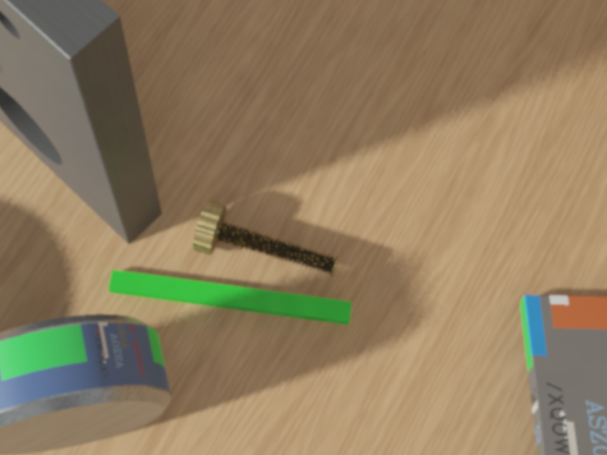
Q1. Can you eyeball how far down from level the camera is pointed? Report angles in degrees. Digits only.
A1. 69

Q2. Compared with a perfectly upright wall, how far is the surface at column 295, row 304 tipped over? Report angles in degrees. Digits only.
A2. 90

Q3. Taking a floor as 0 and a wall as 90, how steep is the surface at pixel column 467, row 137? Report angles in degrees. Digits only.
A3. 0

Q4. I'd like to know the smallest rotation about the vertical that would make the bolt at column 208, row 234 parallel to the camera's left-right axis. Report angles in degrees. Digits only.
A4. 17

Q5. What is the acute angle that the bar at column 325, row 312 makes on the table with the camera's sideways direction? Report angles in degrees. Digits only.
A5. 7

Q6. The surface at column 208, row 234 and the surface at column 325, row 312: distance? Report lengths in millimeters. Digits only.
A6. 63

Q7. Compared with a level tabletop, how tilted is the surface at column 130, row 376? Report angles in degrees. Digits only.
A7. 45

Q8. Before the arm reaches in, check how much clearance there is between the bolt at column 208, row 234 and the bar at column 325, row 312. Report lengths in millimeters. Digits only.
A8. 10

